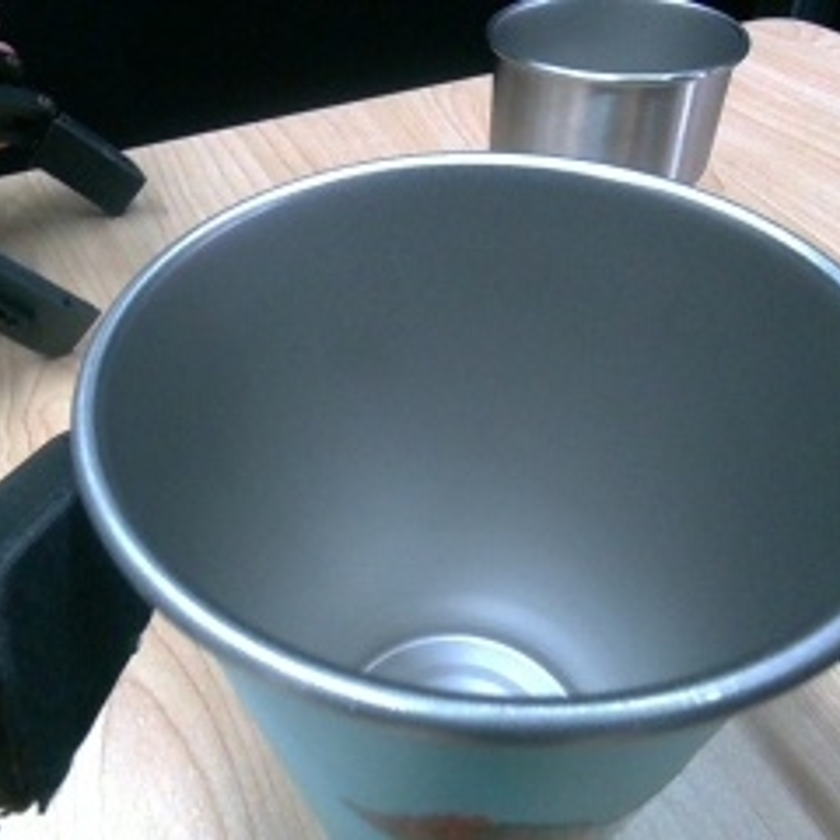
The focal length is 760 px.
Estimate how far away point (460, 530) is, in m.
0.141
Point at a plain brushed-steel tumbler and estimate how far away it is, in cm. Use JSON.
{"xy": [635, 54], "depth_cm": 26.1}
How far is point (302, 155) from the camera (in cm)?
36.3
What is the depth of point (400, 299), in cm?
11.2
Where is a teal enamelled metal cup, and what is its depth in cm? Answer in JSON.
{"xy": [512, 439], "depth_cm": 12.8}
